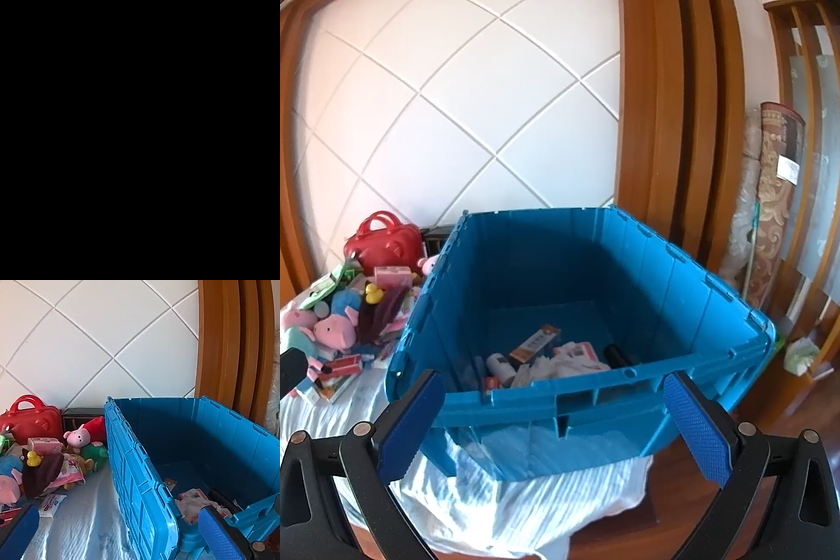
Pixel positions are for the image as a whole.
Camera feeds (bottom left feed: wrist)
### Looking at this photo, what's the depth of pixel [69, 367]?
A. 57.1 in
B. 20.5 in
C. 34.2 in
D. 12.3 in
C

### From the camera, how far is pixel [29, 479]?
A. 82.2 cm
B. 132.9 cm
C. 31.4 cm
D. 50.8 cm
D

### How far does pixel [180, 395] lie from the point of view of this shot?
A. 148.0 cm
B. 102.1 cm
B

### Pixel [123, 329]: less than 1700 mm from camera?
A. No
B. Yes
B

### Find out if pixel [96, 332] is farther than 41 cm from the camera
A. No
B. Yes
B

